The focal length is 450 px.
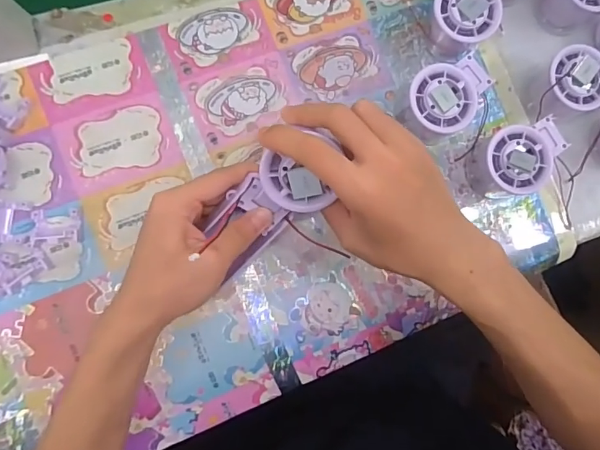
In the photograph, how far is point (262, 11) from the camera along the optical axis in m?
0.41

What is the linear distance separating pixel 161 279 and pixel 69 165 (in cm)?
16.6

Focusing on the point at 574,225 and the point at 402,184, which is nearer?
the point at 402,184

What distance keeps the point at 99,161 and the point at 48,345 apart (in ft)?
0.51

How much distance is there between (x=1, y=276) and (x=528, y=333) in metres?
0.40

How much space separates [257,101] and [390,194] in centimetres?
19.2

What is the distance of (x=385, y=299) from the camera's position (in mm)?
405

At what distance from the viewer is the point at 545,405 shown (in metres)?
0.31

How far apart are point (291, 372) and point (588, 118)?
370 millimetres

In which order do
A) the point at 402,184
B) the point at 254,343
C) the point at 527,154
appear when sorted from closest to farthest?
the point at 402,184, the point at 527,154, the point at 254,343

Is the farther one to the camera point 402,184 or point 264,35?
point 264,35

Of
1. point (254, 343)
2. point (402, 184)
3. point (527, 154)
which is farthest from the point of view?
point (254, 343)

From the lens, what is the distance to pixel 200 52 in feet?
1.34

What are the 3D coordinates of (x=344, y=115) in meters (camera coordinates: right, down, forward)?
(0.030, -0.069, 0.280)

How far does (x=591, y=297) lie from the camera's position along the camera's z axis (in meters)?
0.83

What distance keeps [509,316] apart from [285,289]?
0.632 ft

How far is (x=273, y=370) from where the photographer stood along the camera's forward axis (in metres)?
0.41

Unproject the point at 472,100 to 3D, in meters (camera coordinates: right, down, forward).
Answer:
(0.147, -0.105, 0.362)

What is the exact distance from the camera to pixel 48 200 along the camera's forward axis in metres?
0.40

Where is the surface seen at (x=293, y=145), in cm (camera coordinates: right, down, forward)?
(-0.2, -4.8, 27.6)

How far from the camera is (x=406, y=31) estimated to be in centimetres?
41.5

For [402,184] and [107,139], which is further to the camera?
[107,139]

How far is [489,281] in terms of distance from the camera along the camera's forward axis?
28.2 cm
